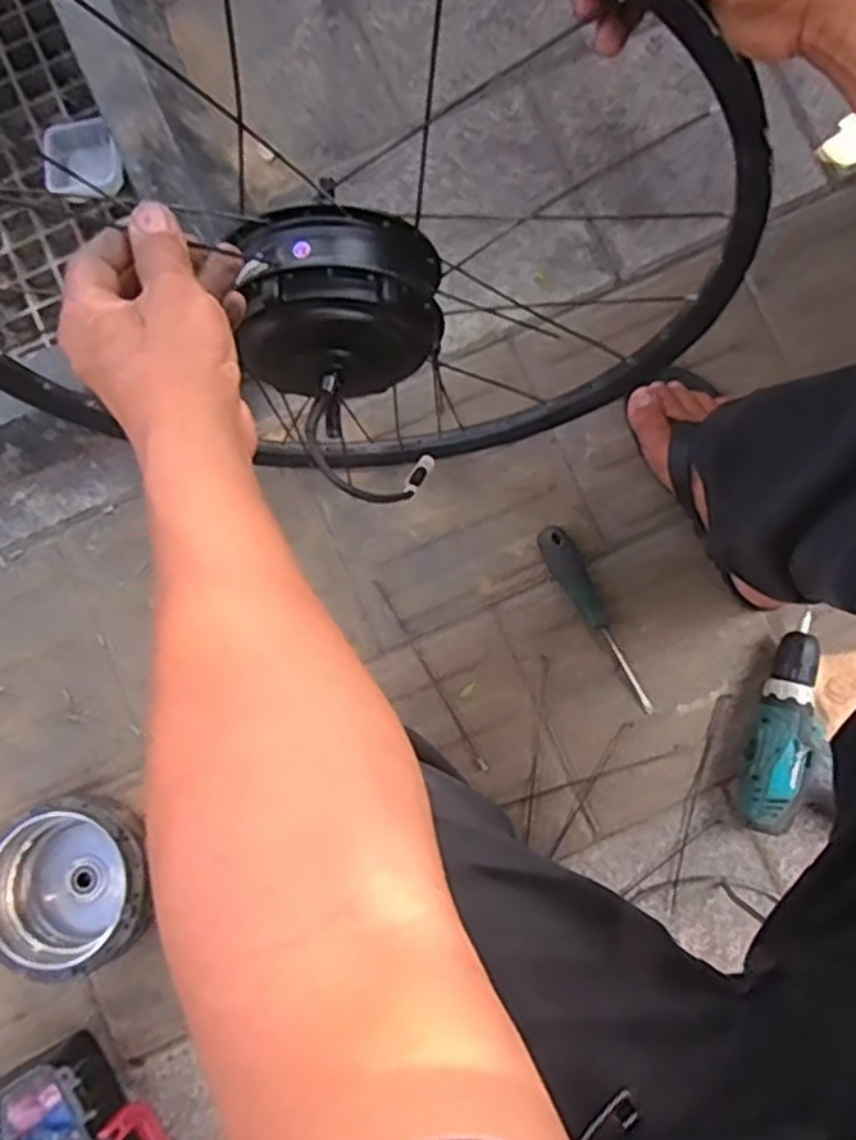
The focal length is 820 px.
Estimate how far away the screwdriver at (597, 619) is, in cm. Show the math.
Edges: (550, 526), (643, 711)
Physical span across the line of sight: about 20.5 cm
Span in pixels = sqrt((643 - 550)^2 + (711 - 526)^2) = 207 px
Depth = focal length * physical span / span in pixels = 820 * 20.5 / 207 = 81.2 cm
